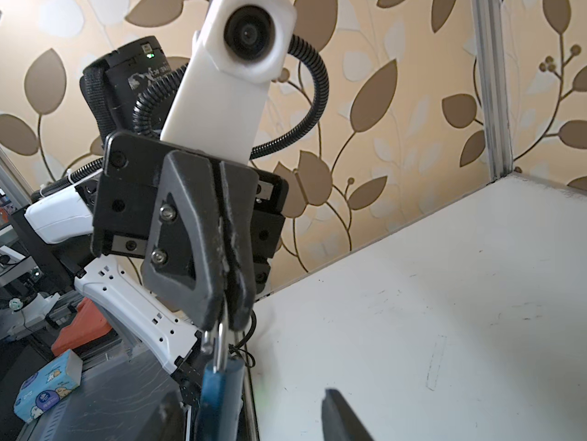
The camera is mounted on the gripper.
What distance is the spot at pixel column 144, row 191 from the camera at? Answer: Approximately 0.153 meters
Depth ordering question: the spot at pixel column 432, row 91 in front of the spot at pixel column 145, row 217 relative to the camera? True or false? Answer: False
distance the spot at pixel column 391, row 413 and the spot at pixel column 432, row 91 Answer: Approximately 0.633 meters
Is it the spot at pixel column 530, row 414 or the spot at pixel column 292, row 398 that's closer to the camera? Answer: The spot at pixel column 530, row 414
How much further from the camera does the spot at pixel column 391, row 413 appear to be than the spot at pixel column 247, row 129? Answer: Approximately 0.283 meters
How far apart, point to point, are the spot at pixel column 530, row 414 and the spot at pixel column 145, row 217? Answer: Approximately 0.477 meters
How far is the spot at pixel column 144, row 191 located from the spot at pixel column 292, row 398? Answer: Approximately 0.463 meters
